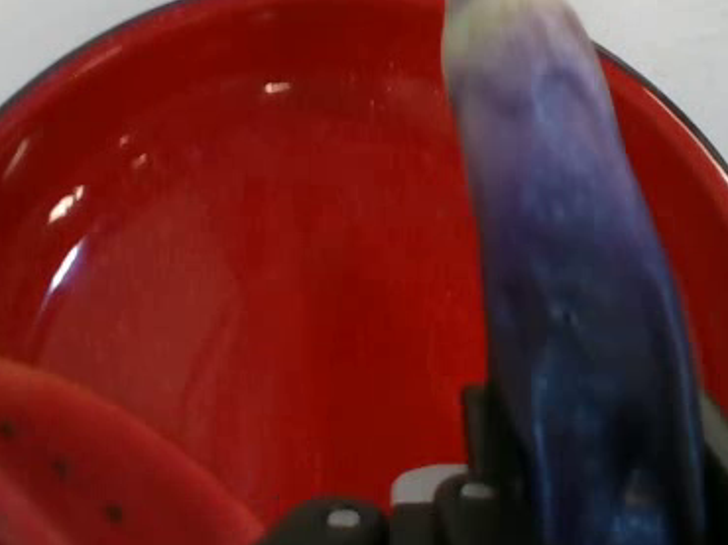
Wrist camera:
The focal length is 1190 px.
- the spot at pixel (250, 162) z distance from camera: 36.1 cm.
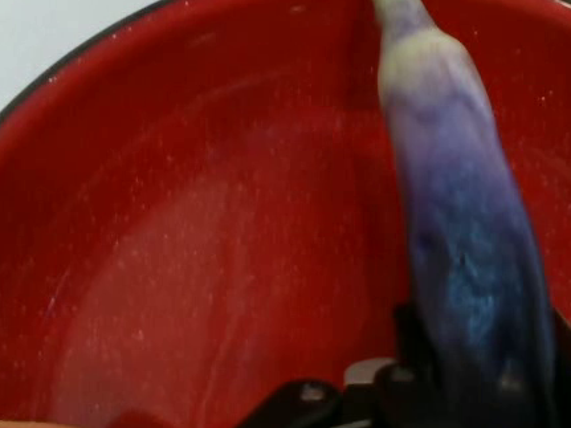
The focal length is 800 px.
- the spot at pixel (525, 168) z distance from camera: 22.7 cm.
